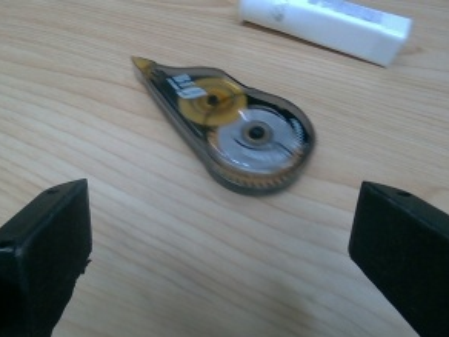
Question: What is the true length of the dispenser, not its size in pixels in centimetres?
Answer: 8.3

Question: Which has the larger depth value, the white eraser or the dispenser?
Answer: white eraser

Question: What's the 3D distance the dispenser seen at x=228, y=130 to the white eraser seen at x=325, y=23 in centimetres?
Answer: 9.3

